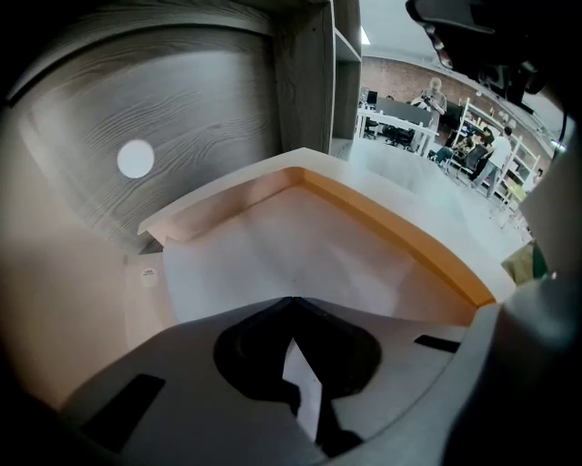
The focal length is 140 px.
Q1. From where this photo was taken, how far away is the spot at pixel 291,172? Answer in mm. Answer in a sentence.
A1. The scene depth at the spot at pixel 291,172 is 158 mm.

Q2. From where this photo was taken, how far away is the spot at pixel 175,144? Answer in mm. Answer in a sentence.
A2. The scene depth at the spot at pixel 175,144 is 133 mm.

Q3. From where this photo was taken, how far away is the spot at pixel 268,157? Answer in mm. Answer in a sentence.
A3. The scene depth at the spot at pixel 268,157 is 279 mm.

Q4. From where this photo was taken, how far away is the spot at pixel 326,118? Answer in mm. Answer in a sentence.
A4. The scene depth at the spot at pixel 326,118 is 204 mm.

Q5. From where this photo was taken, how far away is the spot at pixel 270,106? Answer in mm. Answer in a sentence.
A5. The scene depth at the spot at pixel 270,106 is 219 mm.

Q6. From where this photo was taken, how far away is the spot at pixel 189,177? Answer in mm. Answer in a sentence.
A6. The scene depth at the spot at pixel 189,177 is 171 mm.

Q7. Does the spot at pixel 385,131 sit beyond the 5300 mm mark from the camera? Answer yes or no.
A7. no

